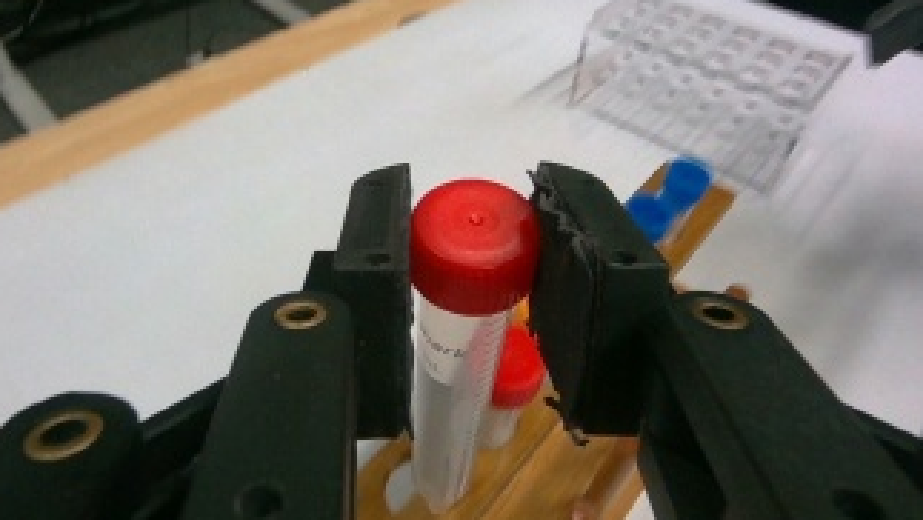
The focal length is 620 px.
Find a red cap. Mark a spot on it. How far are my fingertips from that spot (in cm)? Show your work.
Where the fingertips would meet: at (467, 239), depth ≈ 11.4 cm
Red cap: at (475, 232), depth ≈ 8.8 cm
Forward = object depth - fingertip depth = 8.8 - 11.4 = -2.6 cm
Right of the fingertips ≈ -0.1 cm
Down from the fingertips ≈ -0.3 cm
Straight-line distance = sqrt(forward^2 + right^2 + down^2) = sqrt((-2.6)^2 + (-0.1)^2 + (-0.3)^2) = 2.6 cm
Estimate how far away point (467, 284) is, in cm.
8.6
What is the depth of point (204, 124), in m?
0.456
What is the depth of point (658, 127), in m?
0.453
